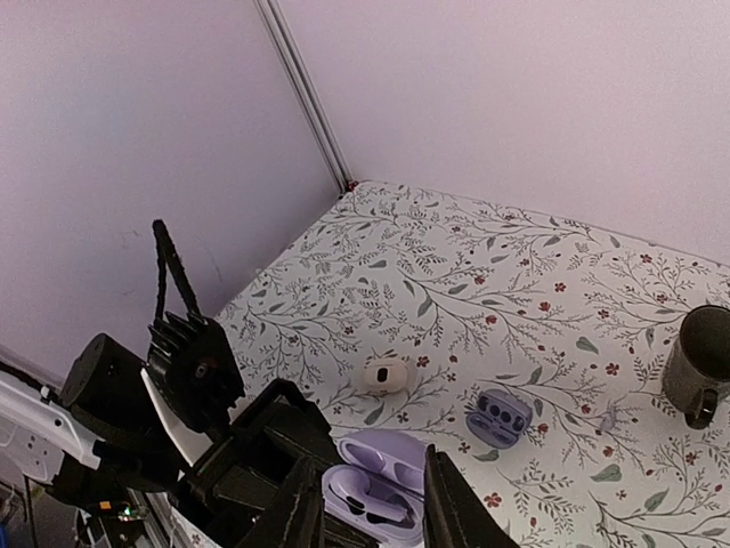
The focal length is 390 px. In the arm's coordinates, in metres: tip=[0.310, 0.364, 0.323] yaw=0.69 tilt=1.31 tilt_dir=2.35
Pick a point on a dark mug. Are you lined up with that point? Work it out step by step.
Dark mug: pixel (696, 379)
Going straight down, the gripper lands at: (419, 512)
Offset right in the image: about 0.240 m
Offset up in the image: about 0.091 m
Image right, in the arm's axes = (cos(yaw), sin(yaw)) = (cos(0.69), sin(0.69)) = (0.771, 0.637)
Image up, in the arm's axes = (-sin(yaw), cos(yaw)) = (-0.637, 0.771)
Move = offset right * image right + offset up * image up = 0.240 * (0.771, 0.637) + 0.091 * (-0.637, 0.771) = (0.127, 0.223) m
Goal = tip + move = (0.310, 0.364) + (0.127, 0.223) = (0.437, 0.587) m
Distance to move = sqrt(0.127^2 + 0.223^2) = 0.257 m
Lined up (within 0.02 m)? 0.257 >= 0.02, so no
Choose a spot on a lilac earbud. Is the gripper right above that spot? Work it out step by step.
Lilac earbud: pixel (348, 484)
Going straight down, the gripper lands at: (419, 512)
Offset right in the image: about -0.023 m
Offset up in the image: about 0.011 m
Image right, in the arm's axes = (cos(yaw), sin(yaw)) = (cos(0.69), sin(0.69)) = (0.771, 0.637)
Image up, in the arm's axes = (-sin(yaw), cos(yaw)) = (-0.637, 0.771)
Move = offset right * image right + offset up * image up = -0.023 * (0.771, 0.637) + 0.011 * (-0.637, 0.771) = (-0.025, -0.006) m
Goal = tip + move = (0.310, 0.364) + (-0.025, -0.006) = (0.285, 0.358) m
Distance to move = sqrt((-0.025)^2 + (-0.006)^2) = 0.026 m
Lined up (within 0.02 m)? 0.026 >= 0.02, so no
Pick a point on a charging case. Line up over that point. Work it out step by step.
Charging case: pixel (389, 456)
Going straight down, the gripper lands at: (419, 512)
Offset right in the image: about -0.006 m
Offset up in the image: about 0.021 m
Image right, in the arm's axes = (cos(yaw), sin(yaw)) = (cos(0.69), sin(0.69)) = (0.771, 0.637)
Image up, in the arm's axes = (-sin(yaw), cos(yaw)) = (-0.637, 0.771)
Move = offset right * image right + offset up * image up = -0.006 * (0.771, 0.637) + 0.021 * (-0.637, 0.771) = (-0.018, 0.012) m
Goal = tip + move = (0.310, 0.364) + (-0.018, 0.012) = (0.292, 0.376) m
Distance to move = sqrt((-0.018)^2 + 0.012^2) = 0.022 m
Lined up before the move (within 0.02 m)? 0.022 >= 0.02, so no
